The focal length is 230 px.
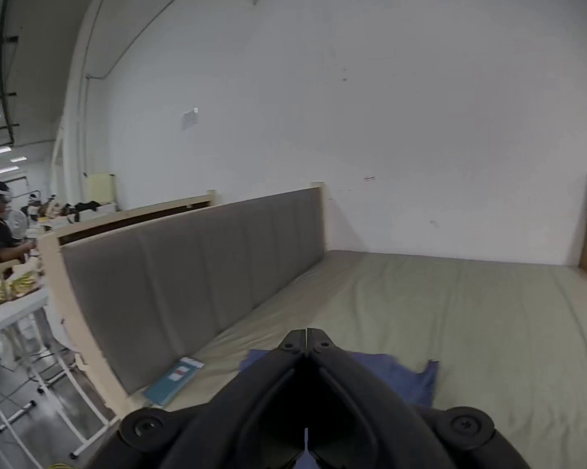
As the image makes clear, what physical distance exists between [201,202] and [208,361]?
125.9cm

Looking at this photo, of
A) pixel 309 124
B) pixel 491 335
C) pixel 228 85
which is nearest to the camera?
pixel 491 335

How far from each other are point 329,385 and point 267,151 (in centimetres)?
143.3

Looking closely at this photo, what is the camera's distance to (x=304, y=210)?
1038mm

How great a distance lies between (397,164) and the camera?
1036mm

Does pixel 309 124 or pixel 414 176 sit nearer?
pixel 414 176

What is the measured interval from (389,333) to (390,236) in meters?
0.691

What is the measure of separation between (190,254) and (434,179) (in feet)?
3.499

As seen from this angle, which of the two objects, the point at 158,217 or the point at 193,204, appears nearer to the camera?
the point at 158,217

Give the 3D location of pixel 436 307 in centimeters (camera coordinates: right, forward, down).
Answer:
(44.7, 62.0, 23.2)

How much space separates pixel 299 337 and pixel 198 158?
1.877 metres

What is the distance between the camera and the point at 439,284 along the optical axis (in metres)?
0.751

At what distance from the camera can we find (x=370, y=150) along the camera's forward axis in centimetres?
108.4

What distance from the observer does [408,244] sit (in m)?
1.105

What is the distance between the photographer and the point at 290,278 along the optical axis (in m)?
0.946

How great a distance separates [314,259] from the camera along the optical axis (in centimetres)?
113.1

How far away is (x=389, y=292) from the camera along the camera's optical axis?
765 mm

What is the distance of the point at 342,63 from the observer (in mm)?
1009

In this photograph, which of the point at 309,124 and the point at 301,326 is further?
the point at 309,124

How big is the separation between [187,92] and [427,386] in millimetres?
2265

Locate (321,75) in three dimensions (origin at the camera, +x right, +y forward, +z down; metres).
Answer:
(0.144, 1.085, -0.875)

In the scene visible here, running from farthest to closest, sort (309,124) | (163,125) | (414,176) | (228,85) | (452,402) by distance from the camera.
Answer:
(163,125) → (228,85) → (309,124) → (414,176) → (452,402)

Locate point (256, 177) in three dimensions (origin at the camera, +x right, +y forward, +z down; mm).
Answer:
(-238, 1465, -367)
